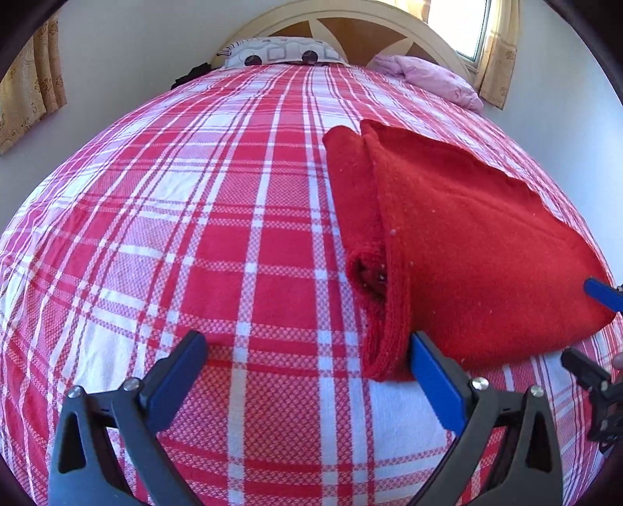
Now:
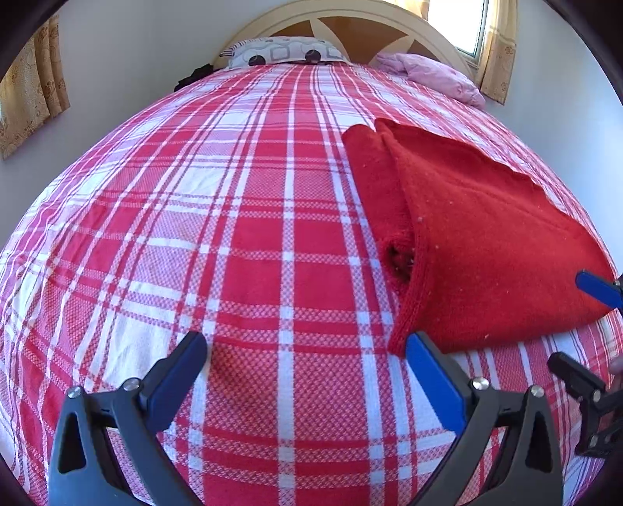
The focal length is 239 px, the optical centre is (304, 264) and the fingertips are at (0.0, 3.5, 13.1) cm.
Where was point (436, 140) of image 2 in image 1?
[426, 143]
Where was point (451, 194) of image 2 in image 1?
[435, 202]
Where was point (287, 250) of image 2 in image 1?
[251, 261]
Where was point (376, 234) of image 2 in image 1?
[345, 246]
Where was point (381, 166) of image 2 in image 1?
[359, 170]
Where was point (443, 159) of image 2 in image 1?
[431, 163]
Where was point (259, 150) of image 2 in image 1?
[237, 154]
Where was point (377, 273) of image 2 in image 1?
[345, 288]
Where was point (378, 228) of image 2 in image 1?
[348, 239]
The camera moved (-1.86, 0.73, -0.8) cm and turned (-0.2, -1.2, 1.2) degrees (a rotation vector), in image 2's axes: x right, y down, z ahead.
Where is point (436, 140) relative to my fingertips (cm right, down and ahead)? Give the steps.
In image 1: (426, 143)
Lens distortion: too large to triangulate
Estimated depth ≈ 22.6 cm
Right of the camera ≈ 15.9 cm
Down from the camera ≈ -14.9 cm
From the fingertips = (right, down, depth) - fingertips = (15.9, -14.9, 22.6) - (0.0, 3.5, 13.1) = (15.9, -18.4, 9.5) cm
Between the fingers? no
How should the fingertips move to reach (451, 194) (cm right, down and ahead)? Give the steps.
In image 1: (435, 202)
Lens distortion: too large to triangulate
Estimated depth ≈ 15.9 cm
Right of the camera ≈ 11.7 cm
Down from the camera ≈ -5.6 cm
From the fingertips = (right, down, depth) - fingertips = (11.7, -5.6, 15.9) - (0.0, 3.5, 13.1) = (11.7, -9.1, 2.8) cm
Between the fingers? no
